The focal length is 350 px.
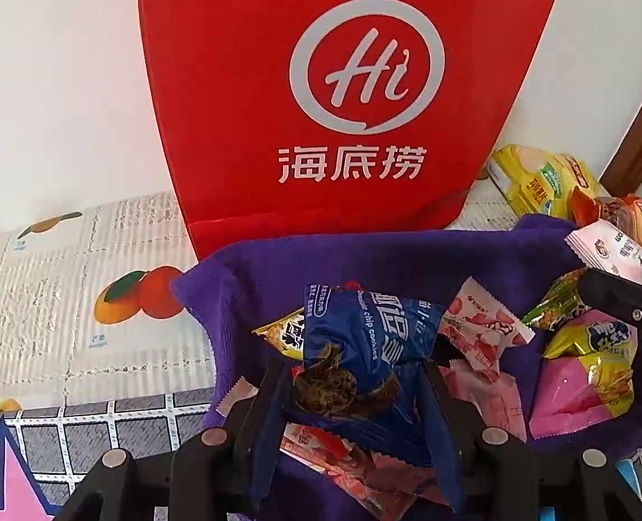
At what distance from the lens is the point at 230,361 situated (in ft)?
0.593

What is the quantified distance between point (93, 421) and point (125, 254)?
146 mm

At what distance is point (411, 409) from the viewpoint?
105mm

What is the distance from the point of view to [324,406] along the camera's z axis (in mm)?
106

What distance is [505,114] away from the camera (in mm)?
201

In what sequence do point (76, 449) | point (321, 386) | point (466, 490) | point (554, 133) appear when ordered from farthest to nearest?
1. point (554, 133)
2. point (76, 449)
3. point (321, 386)
4. point (466, 490)

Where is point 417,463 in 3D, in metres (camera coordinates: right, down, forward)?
(0.033, 0.071, 0.103)

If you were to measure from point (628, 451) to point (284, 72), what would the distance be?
1.076 ft

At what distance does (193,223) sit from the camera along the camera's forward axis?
8.93 inches

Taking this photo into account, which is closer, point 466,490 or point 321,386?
point 466,490

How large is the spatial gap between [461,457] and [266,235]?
20.4cm

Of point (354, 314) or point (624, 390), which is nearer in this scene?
point (354, 314)

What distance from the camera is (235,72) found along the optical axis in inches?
5.85

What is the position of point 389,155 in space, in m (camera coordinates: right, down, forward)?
(0.043, -0.068, 0.212)

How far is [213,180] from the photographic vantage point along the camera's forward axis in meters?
0.202

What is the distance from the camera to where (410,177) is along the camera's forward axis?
230 mm

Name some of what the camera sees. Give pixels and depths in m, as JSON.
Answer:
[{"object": "purple cloth", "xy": [382, 252], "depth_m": 0.249}, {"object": "blue cookie packet", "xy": [371, 337], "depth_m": 0.111}]

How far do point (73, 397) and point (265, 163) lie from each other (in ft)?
0.675
